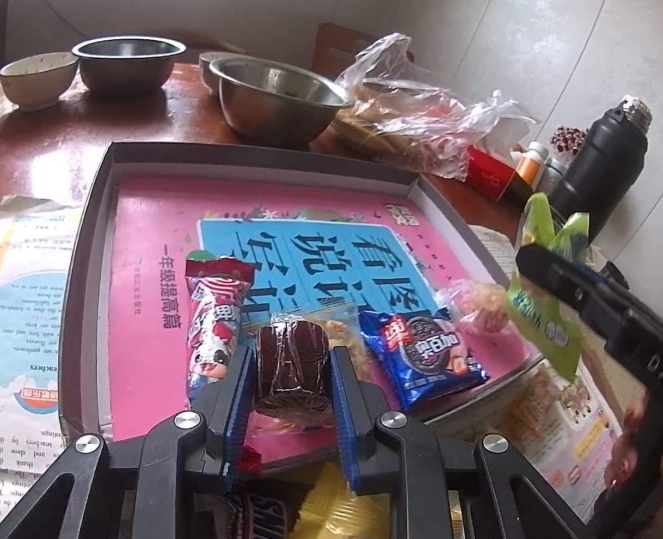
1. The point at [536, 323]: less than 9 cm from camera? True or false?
False.
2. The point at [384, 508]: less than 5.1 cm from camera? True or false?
False.
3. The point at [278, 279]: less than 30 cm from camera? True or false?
True.
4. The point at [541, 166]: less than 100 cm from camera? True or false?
True.
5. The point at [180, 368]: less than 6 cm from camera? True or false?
False.
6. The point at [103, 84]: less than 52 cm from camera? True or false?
True.
